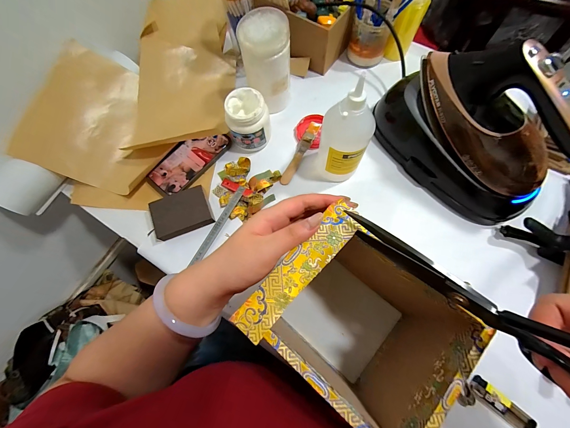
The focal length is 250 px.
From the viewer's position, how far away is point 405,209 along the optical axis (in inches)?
17.46

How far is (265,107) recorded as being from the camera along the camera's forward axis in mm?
422

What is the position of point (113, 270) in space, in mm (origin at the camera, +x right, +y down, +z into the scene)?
(-550, 182, 797)

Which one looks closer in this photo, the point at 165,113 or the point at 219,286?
the point at 219,286

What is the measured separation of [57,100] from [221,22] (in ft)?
1.145

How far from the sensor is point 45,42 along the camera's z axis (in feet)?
1.297

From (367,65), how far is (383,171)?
262 mm

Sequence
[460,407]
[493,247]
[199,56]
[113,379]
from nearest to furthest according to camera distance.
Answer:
1. [113,379]
2. [460,407]
3. [493,247]
4. [199,56]

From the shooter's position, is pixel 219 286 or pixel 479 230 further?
pixel 479 230

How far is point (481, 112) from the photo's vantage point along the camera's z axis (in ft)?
1.176

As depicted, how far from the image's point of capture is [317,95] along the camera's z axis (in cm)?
53.5

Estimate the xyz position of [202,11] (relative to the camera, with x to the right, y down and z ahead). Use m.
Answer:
(-0.172, -0.420, 0.517)

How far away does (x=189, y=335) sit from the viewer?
0.918ft

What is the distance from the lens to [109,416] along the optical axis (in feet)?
0.615

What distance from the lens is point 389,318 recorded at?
38.9 cm

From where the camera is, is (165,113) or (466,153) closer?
(466,153)

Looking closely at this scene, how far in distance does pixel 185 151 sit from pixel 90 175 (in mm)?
177

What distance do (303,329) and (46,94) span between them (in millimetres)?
572

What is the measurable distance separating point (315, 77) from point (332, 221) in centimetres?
42.4

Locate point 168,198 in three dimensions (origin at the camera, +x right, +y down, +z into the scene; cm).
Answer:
(-21.0, -2.8, 44.9)

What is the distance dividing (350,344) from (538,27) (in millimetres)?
1044

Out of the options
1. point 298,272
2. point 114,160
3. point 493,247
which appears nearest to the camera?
point 298,272

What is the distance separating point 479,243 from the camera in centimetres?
41.8
